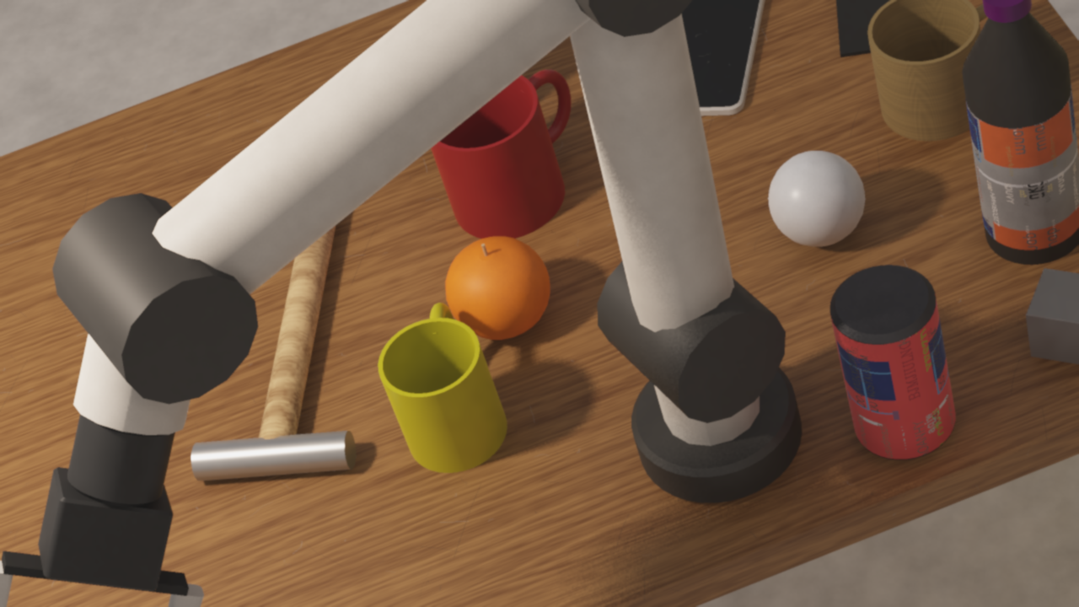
Q1. What's the as-the-crow-flies distance from the bottle seen at [1022, 136] to the can seen at [893, 361]? Use meters. Tell me briefly.
A1. My estimate is 0.19 m.

Q2. What distance is the ball seen at [816, 198] from the camera at? Use meters. Tell me briefly.
A2. The camera is 1.78 m from the ball seen at [816, 198].

Q3. Could you estimate how far the bottle seen at [1022, 136] is from the camera? Use meters. Tell me briefly.
A3. Roughly 1.68 m from the viewpoint.

Q4. So how far away from us is the can seen at [893, 361] in this picture? Use meters. Tell me briefly.
A4. Close to 1.61 m.

Q5. Tell me the distance from the viewpoint to the spot at pixel [869, 18]. Use meters. Tell me briefly.
A5. 1.97 m.

Q6. Estimate the camera's range to the mug seen at [507, 169]. Use meters. Tell me briefly.
A6. Around 1.85 m.

